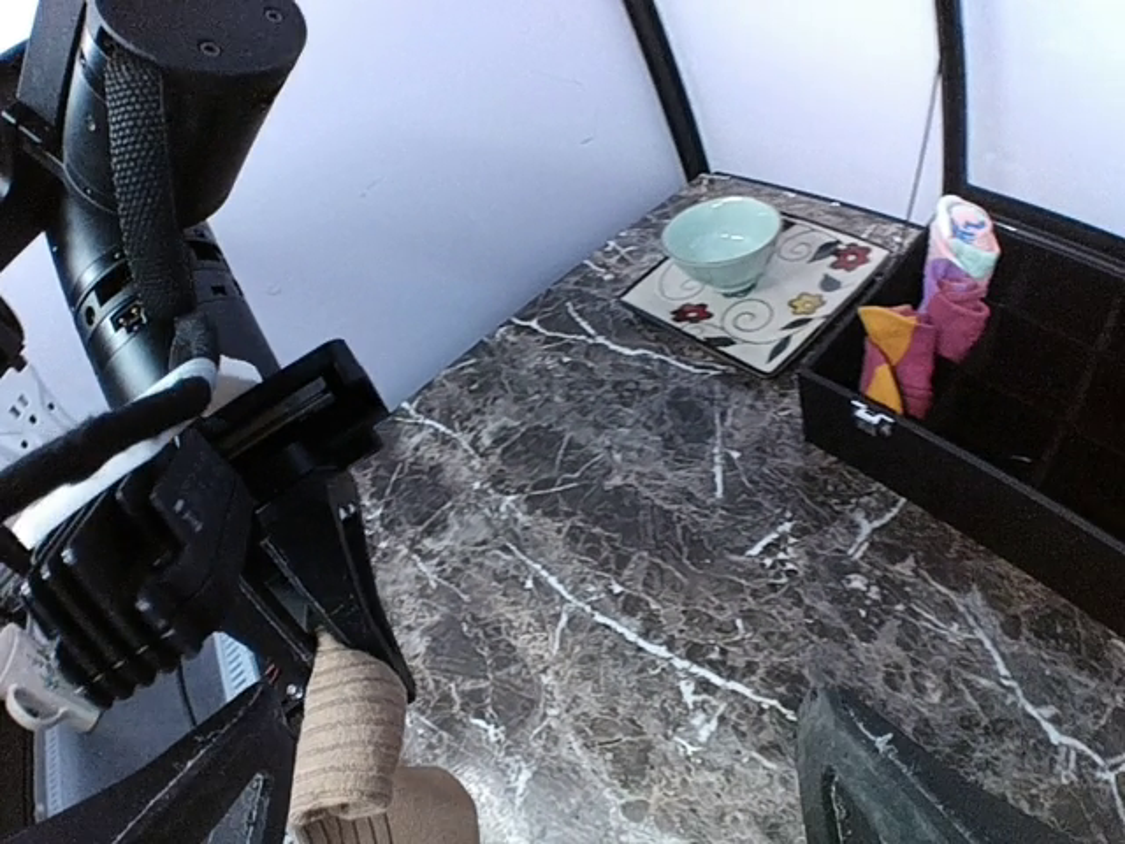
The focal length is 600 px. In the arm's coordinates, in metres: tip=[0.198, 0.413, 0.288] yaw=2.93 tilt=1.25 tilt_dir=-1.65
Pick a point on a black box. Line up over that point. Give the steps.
Black box: pixel (1013, 458)
Where the gripper would land: (732, 833)
Error right in the picture ~ 0.240 m
Error up in the picture ~ 0.182 m
Picture right, in the arm's axes = (cos(yaw), sin(yaw)) = (cos(2.93), sin(2.93)) = (-0.978, 0.210)
Picture up, in the arm's axes = (-sin(yaw), cos(yaw)) = (-0.210, -0.978)
Move = error right * picture right + error up * picture up = 0.240 * (-0.978, 0.210) + 0.182 * (-0.210, -0.978) = (-0.273, -0.128) m
Goal = tip + move = (0.198, 0.413) + (-0.273, -0.128) = (-0.075, 0.285) m
Length of the move = sqrt((-0.273)**2 + (-0.128)**2) = 0.302 m
Lined up before the move (within 0.02 m)? 0.302 >= 0.02, so no
